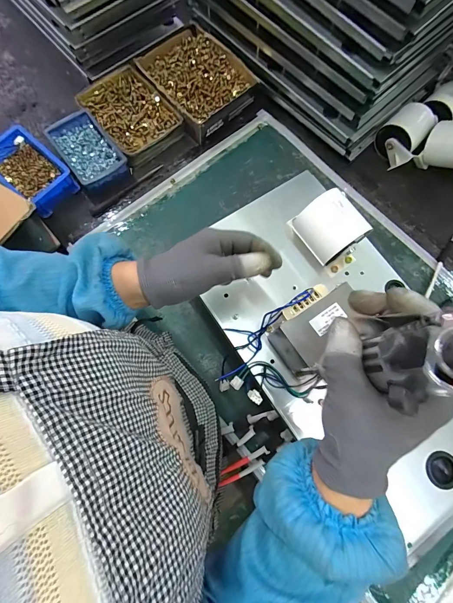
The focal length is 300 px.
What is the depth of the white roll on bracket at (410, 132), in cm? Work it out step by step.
Opposite edges: (381, 156), (431, 109)
True span ≈ 14.0 cm
Span in pixels = √((431 − 381)² + (156 − 109)²) = 69 px
Distance = focal length × true span ÷ span in pixels = 300 × 14.0 ÷ 69 = 60.9 cm
